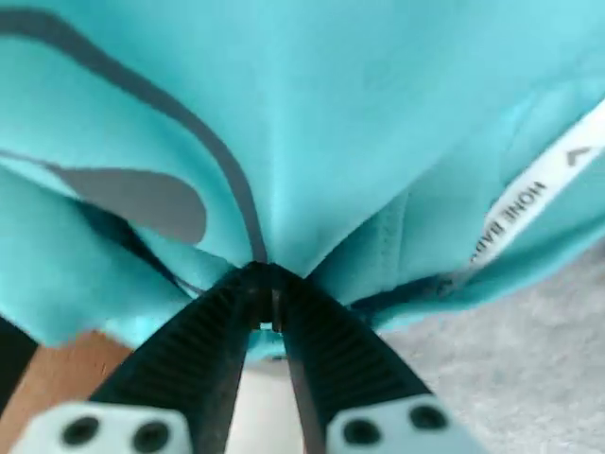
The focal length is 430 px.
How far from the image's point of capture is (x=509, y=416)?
0.250m

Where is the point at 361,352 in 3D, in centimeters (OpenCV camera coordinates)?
(1.4, 2.9, 9.6)

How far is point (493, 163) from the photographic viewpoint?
0.343 feet

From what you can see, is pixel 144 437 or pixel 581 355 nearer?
pixel 144 437

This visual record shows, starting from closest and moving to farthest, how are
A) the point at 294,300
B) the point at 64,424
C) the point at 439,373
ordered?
1. the point at 64,424
2. the point at 294,300
3. the point at 439,373

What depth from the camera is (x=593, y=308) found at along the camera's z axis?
15.5cm

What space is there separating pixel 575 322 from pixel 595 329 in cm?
1.1

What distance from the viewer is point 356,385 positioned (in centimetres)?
8.8

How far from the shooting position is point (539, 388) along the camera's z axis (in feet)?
0.702

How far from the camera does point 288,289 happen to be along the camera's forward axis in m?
0.123

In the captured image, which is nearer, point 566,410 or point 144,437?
point 144,437

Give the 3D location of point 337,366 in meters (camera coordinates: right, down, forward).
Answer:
(0.009, 0.031, 0.093)

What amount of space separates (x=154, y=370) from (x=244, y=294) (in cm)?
3.4

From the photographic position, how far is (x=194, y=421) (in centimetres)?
7.9

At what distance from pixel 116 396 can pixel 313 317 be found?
0.048 meters

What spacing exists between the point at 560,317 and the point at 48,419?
167 mm

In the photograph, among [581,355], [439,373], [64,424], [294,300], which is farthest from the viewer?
[439,373]

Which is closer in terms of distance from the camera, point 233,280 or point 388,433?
point 388,433

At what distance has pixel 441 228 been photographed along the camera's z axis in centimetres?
12.0

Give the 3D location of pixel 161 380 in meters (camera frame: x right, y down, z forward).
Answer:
(-0.027, 0.032, 0.087)

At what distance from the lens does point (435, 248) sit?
0.409ft

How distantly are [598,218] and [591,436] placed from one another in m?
0.230

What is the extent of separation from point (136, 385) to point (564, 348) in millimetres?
173
